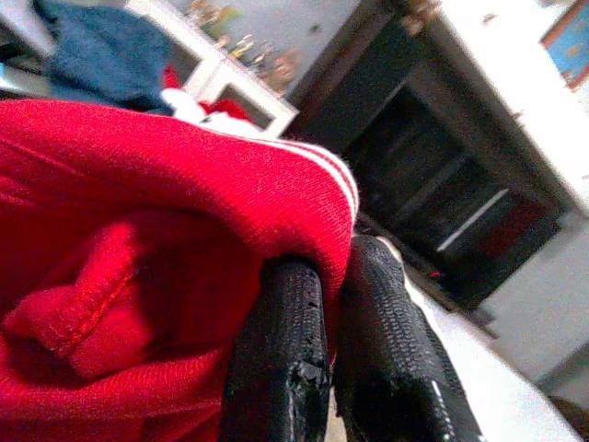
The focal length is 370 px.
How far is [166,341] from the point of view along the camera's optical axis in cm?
9.2

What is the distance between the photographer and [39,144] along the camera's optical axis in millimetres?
90

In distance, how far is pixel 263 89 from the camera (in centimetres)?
140.9

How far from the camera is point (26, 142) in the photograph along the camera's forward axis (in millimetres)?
90

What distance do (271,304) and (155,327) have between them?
0.039 m

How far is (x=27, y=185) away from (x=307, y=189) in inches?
2.85

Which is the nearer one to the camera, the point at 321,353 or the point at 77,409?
the point at 321,353

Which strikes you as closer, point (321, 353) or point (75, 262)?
point (321, 353)

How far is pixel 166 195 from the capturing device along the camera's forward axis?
0.084 m

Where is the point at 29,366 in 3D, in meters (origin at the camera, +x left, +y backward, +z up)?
(0.063, -0.089, -0.036)

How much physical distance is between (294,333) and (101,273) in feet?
0.168

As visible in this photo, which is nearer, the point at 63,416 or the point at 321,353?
the point at 321,353

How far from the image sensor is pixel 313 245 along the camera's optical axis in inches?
2.95

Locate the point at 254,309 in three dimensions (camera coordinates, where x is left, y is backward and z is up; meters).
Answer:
(0.007, -0.067, -0.017)

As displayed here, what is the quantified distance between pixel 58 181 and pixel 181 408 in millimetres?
62

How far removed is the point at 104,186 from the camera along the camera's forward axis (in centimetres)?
8.9

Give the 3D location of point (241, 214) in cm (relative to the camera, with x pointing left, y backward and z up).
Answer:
(1.0, -7.4, 0.1)

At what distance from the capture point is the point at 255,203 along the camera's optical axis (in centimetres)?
7.3

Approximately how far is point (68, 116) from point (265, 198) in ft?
0.193

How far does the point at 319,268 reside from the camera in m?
0.077

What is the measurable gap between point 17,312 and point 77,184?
0.035 metres
